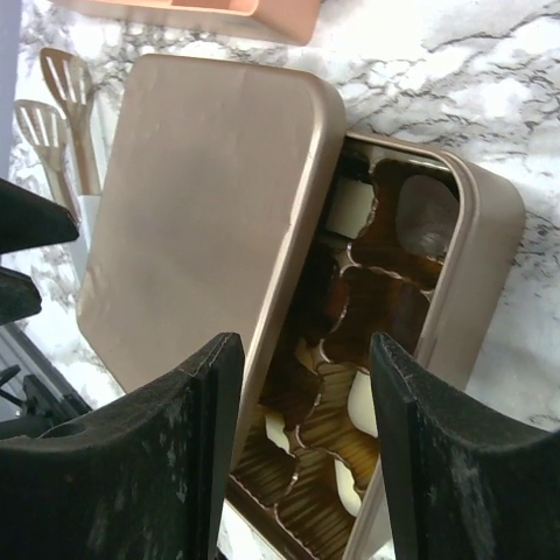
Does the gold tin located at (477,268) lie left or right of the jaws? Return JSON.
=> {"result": "right"}
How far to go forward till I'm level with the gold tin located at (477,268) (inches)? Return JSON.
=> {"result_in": 1.1}
